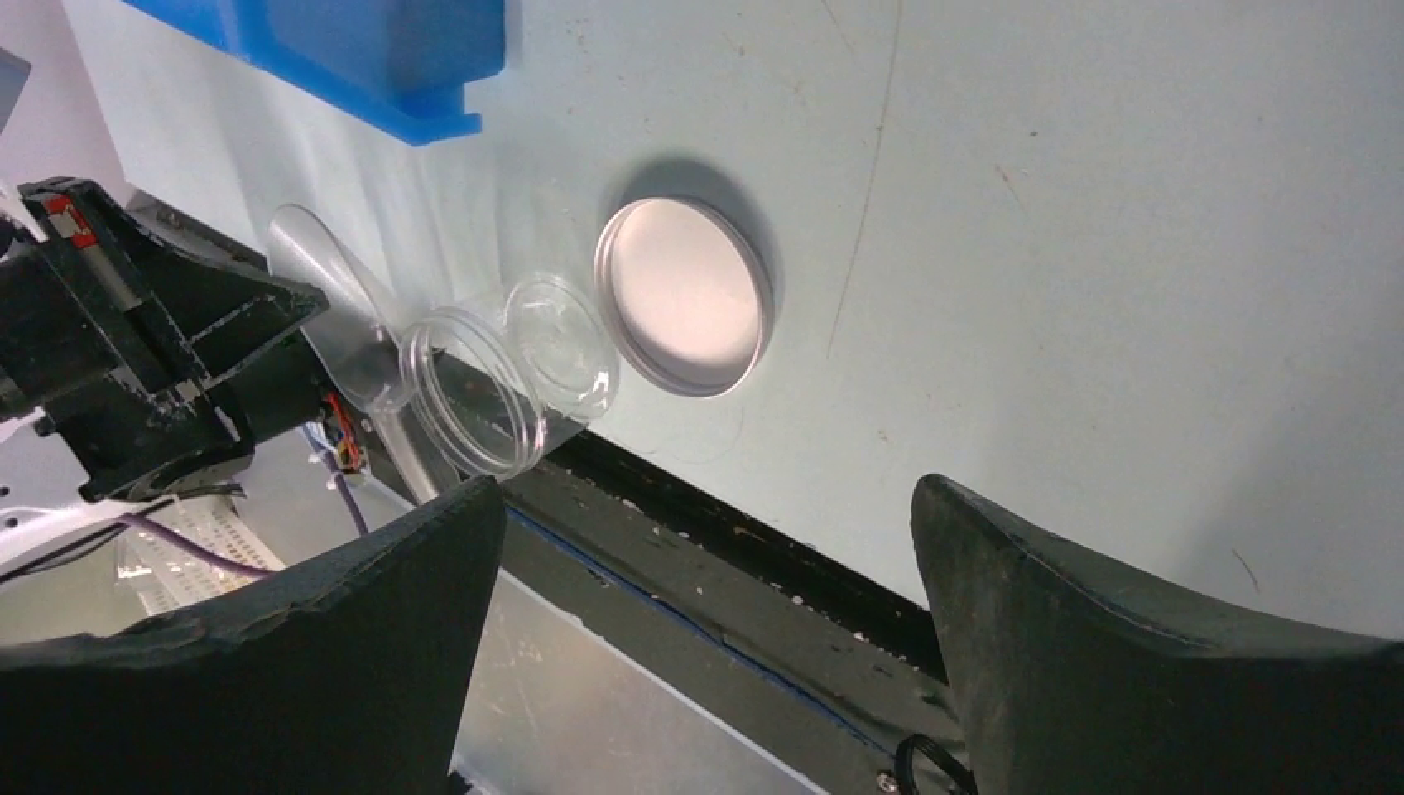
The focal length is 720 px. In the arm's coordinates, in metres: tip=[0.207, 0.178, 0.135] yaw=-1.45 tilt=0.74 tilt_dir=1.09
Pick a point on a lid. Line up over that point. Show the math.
Lid: pixel (679, 272)
Spot straight below the gripper: (934, 305)
Gap right in the image ≈ -0.106 m
Gap up in the image ≈ -0.006 m, after correcting for the viewing angle (in raw pixels, the point is above the landing spot)
Image right, in the arm's axes = (cos(yaw), sin(yaw)) = (cos(-1.45), sin(-1.45)) = (0.121, -0.993)
Image up, in the arm's axes = (-sin(yaw), cos(yaw)) = (0.993, 0.121)
Move = gap right × image right + gap up × image up = -0.106 × (0.121, -0.993) + (-0.006) × (0.993, 0.121) = (-0.019, 0.105) m
Target = tip + move = (0.207, 0.178) + (-0.019, 0.105) = (0.188, 0.283) m
Length of the move = √((-0.019)² + 0.105²) = 0.107 m
Lined up before the move (within 0.02 m)? 0.107 ≥ 0.02, so no
